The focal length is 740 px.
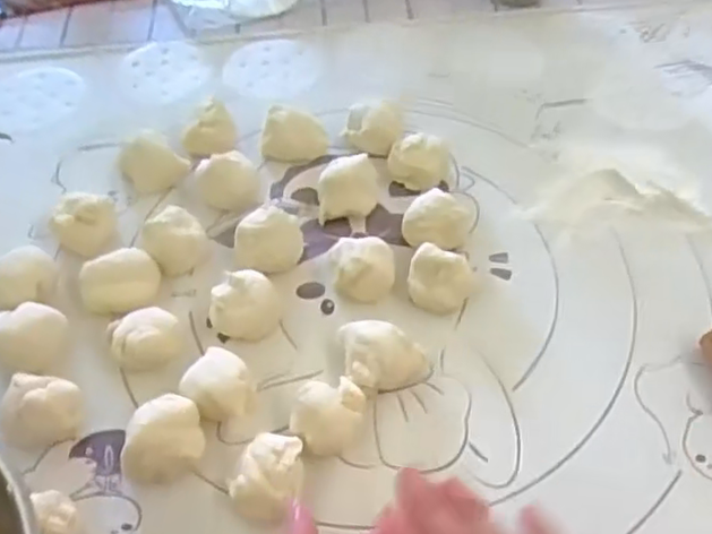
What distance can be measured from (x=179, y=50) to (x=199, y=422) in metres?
0.386

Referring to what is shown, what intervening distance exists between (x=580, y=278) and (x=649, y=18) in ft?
1.063

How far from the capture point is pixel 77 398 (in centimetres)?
43.9

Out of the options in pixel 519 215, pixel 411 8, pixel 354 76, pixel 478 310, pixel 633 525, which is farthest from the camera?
pixel 411 8

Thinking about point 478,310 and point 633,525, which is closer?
point 633,525

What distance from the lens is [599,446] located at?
16.97 inches

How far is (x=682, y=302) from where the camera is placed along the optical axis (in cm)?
48.9

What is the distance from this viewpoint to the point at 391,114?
57.2 centimetres

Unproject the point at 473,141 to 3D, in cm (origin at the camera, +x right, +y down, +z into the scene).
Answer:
(9.4, -10.0, 58.9)

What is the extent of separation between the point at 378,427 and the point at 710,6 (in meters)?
0.533

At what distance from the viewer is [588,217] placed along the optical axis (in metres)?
0.534

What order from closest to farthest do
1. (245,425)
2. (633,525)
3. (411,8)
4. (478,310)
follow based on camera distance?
(633,525) < (245,425) < (478,310) < (411,8)

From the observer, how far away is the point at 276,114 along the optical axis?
1.873 feet

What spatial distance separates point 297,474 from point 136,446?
0.295 ft

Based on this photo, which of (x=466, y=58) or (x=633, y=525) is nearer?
(x=633, y=525)

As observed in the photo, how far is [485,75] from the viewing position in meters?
0.635

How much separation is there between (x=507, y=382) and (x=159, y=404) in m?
0.209

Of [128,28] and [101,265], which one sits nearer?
[101,265]

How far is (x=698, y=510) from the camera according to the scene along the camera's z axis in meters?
0.407

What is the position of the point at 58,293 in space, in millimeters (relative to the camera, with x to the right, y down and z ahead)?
(-201, 18, 499)

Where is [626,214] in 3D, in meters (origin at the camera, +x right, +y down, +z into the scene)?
(0.195, -0.038, 0.533)

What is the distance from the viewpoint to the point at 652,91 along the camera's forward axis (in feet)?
2.053

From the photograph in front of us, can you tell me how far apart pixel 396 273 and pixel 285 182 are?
12.6 centimetres
